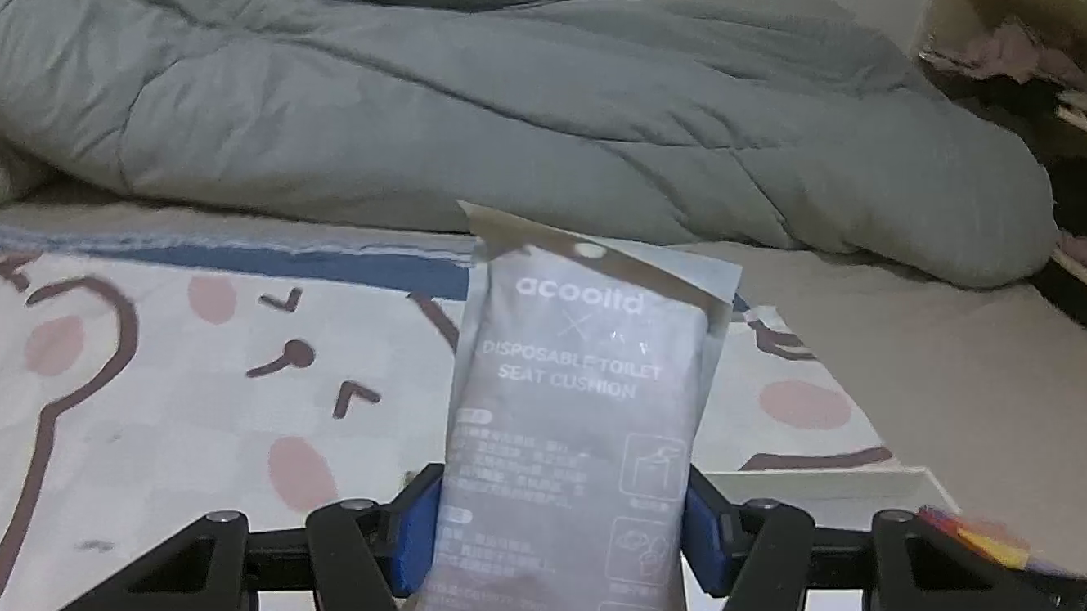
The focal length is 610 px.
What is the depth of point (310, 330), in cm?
32.4
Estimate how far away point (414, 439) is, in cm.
29.5
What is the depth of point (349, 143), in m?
0.49
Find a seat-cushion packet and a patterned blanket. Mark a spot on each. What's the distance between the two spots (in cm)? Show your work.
Seat-cushion packet: at (575, 426), depth ≈ 13.2 cm
Patterned blanket: at (113, 393), depth ≈ 24.7 cm
Gap in the image plane ≈ 22.9 cm
Depth gap = 24.7 - 13.2 = 11.5 cm
Distance = sqrt(gap in the image plane^2 + depth gap^2) = sqrt(22.9^2 + 11.5^2) = 25.6 cm
